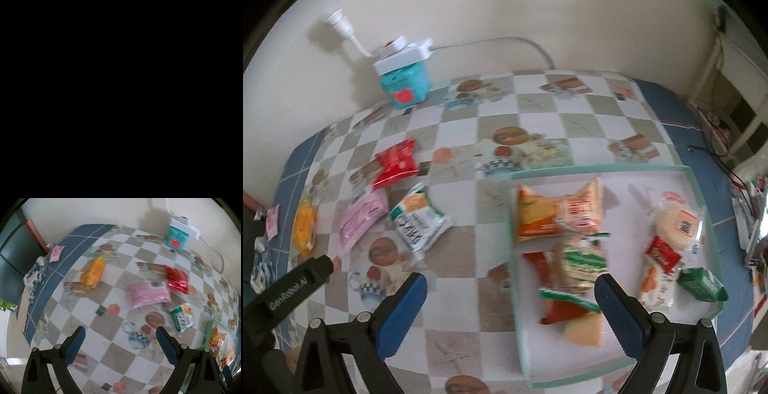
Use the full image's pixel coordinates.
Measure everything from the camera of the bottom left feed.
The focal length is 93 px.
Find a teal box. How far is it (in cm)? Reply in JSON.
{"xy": [177, 239], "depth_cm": 23.0}
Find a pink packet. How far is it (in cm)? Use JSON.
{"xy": [148, 295], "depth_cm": 19.0}
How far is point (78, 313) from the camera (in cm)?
22.4
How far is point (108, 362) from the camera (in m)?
0.181
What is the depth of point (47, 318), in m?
0.226
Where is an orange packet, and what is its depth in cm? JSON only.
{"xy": [94, 274], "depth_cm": 20.8}
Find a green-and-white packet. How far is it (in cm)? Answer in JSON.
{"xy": [183, 318], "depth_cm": 17.3}
